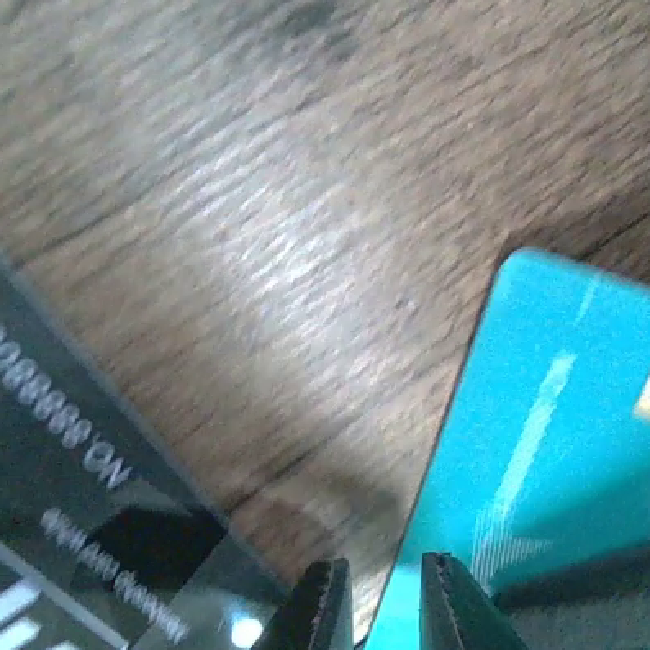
Q1. Horizontally in the camera view, the space between the black Vip card @ (54, 595) and the teal card @ (626, 415) lies on which side of the teal card @ (626, 415), right or left?
[1] right
[2] left
A1. [2]

Q2. Which side of the black Vip card @ (54, 595), left or right as the camera sees it, would you poke so that it slides farther from the teal card @ (626, 415)?
[1] right
[2] left
A2. [1]

